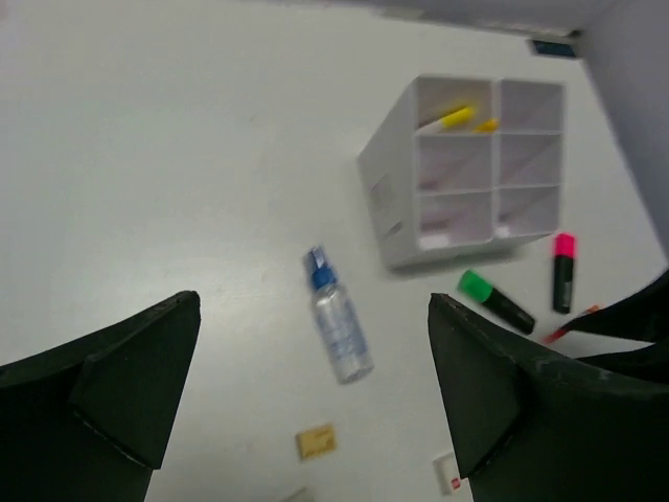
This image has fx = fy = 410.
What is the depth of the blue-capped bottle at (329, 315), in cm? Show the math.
Actual size ≈ 4.4 cm
Edge pixels: (314, 321), (354, 307)
Size in the image = √((354 - 314)² + (321 - 307)²) = 42 px
Depth = focal length × actual size / size in the image = 410 × 4.4 / 42 = 43.0 cm
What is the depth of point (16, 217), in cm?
35.0
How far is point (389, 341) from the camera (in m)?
0.428
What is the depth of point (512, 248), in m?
0.520
